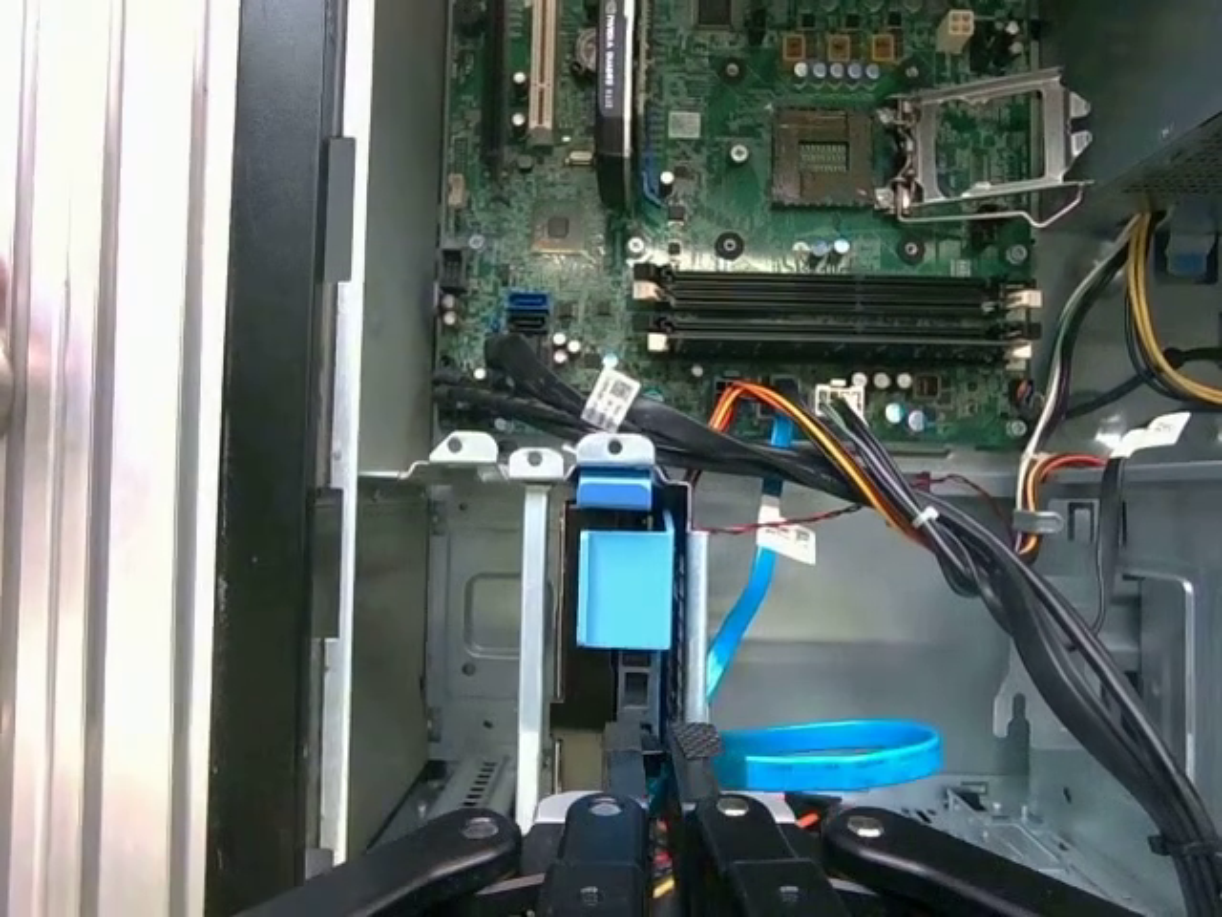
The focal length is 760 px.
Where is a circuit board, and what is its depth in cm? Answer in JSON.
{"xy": [722, 86], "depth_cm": 31.5}
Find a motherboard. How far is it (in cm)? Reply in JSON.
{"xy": [676, 172], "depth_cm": 31.3}
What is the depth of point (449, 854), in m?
0.10
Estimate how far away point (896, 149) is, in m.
0.31
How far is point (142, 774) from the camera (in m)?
0.33
